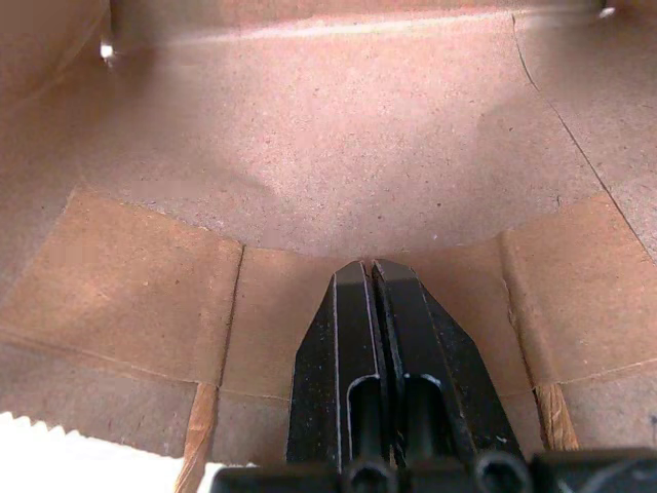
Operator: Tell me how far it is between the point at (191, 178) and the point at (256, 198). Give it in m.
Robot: It comes to 0.021 metres.
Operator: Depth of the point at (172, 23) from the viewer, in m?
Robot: Close to 0.156 metres.
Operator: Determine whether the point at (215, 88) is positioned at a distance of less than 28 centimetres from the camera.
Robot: Yes.
